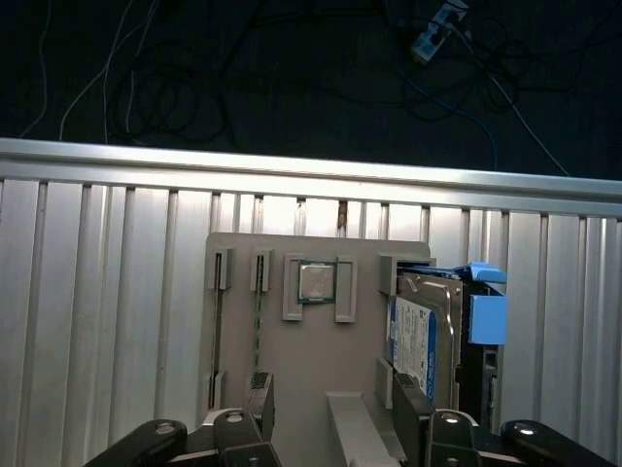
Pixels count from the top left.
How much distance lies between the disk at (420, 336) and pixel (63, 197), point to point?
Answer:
About 331 millimeters.
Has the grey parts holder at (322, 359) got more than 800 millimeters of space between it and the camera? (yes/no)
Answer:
No.
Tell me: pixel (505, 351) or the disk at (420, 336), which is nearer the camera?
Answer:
The disk at (420, 336).
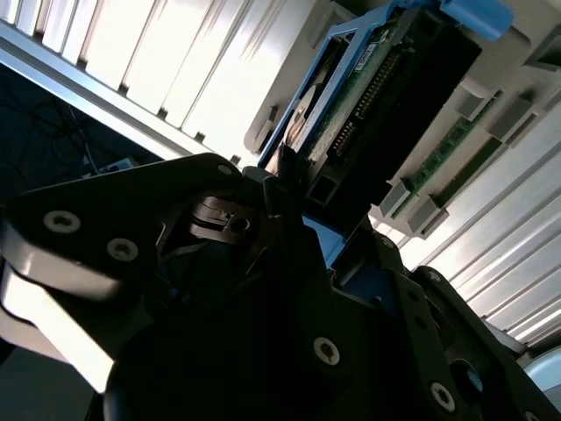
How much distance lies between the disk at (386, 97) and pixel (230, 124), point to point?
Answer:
About 232 millimeters.
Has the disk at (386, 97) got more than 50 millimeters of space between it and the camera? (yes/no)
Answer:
Yes.
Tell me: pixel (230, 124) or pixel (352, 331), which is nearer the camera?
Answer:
Pixel (352, 331).
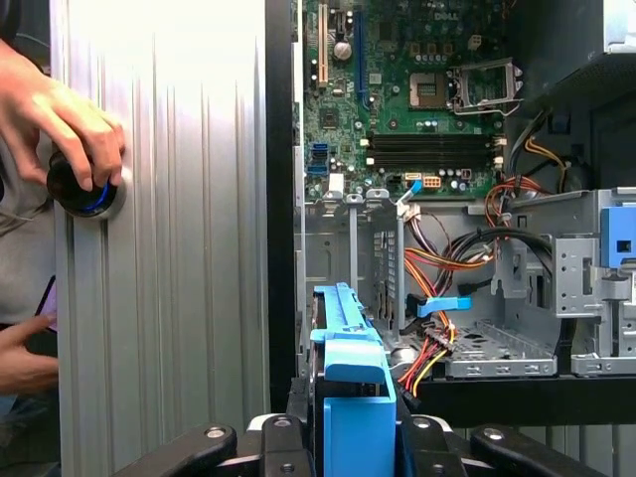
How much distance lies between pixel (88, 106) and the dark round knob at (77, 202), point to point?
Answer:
About 102 millimeters.
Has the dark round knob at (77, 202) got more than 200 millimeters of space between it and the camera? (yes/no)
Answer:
Yes.
